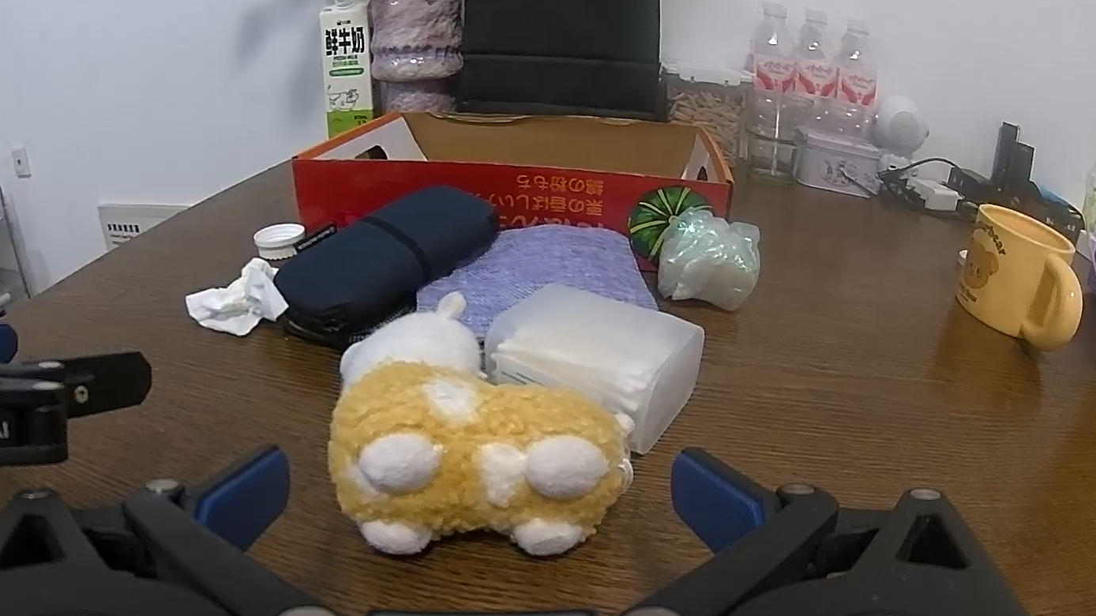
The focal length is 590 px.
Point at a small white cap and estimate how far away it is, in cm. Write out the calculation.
Location: (276, 238)
Edge pixels: (257, 249), (304, 233)
Size in pixels = sqrt((304 - 257)^2 + (249 - 233)^2) = 50 px
Real size ≈ 3.9 cm
Distance = focal length * real size / size in pixels = 590 * 3.9 / 50 = 46.0 cm
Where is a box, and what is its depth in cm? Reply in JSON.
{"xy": [531, 174], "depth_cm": 39.0}
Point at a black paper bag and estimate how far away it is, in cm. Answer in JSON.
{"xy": [561, 24], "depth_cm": 66.7}
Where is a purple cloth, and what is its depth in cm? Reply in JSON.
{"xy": [592, 260], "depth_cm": 35.8}
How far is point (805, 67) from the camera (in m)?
0.644
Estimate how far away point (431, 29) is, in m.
0.715
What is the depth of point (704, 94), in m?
0.651
